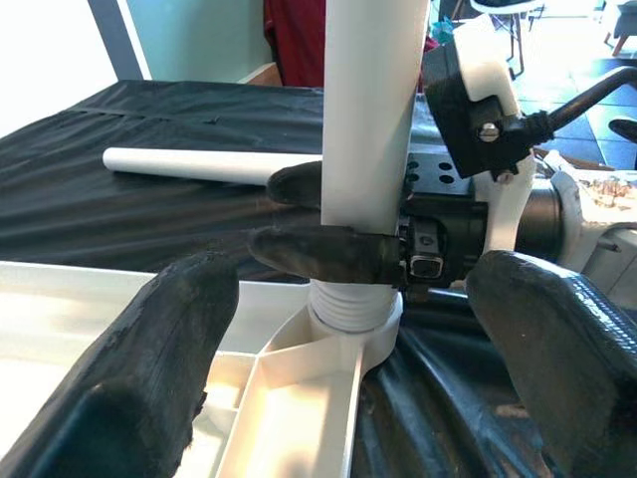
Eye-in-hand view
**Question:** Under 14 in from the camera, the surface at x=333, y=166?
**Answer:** Yes.

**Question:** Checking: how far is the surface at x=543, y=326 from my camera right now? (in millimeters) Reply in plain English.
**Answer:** From where the picture was taken, the surface at x=543, y=326 is about 74 mm away.

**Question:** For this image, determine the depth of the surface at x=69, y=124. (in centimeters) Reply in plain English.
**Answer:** The surface at x=69, y=124 is at a depth of 59.8 cm.

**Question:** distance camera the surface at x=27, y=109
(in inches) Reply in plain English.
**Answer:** The depth of the surface at x=27, y=109 is 23.7 in.

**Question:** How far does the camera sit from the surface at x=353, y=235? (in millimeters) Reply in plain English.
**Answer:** The distance from the camera to the surface at x=353, y=235 is 182 mm.

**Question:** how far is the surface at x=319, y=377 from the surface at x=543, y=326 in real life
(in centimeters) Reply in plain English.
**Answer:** The direct distance between the surface at x=543, y=326 and the surface at x=319, y=377 works out to 17.3 cm.

